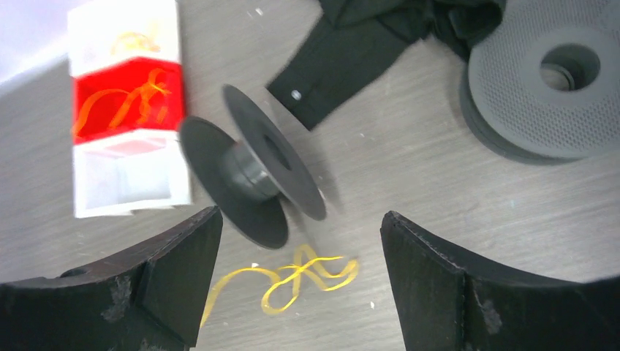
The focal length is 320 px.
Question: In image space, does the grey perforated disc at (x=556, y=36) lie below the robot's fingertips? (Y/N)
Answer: N.

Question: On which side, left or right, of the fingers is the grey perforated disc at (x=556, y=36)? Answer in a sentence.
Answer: For the grey perforated disc at (x=556, y=36), it's right.

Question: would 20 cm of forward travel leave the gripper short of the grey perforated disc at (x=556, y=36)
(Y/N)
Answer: Y

